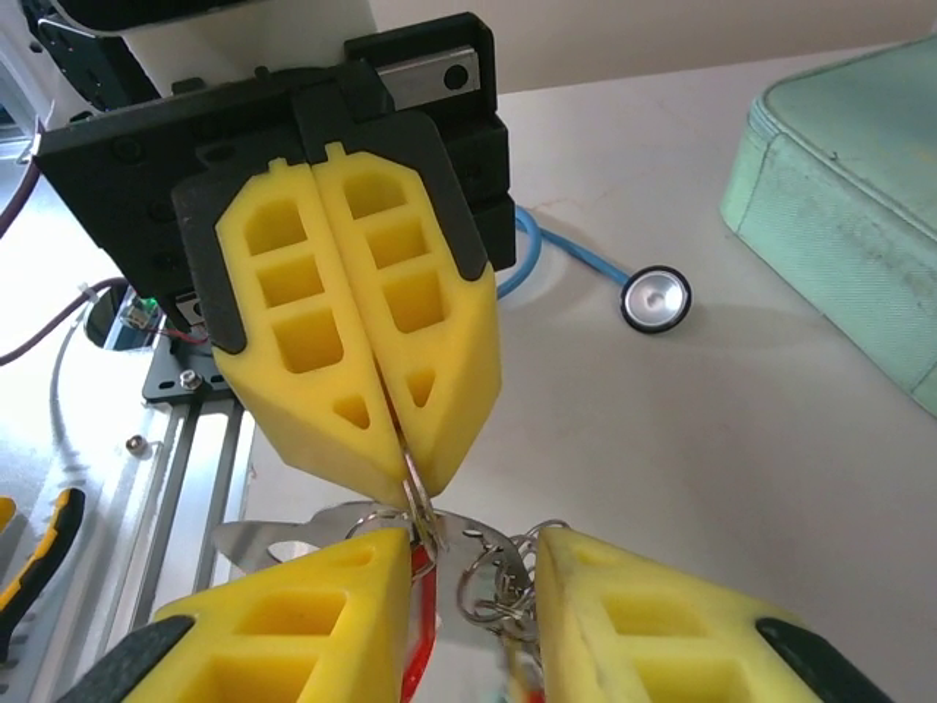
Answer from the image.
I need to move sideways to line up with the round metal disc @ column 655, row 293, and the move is 4.7 inches to the right.
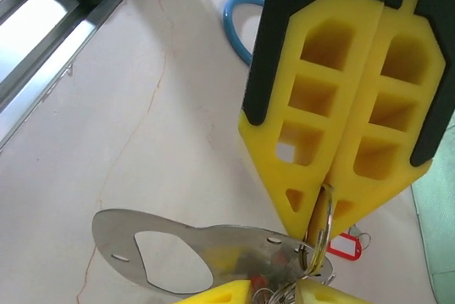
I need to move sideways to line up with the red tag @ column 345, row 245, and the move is 2.6 inches to the right.
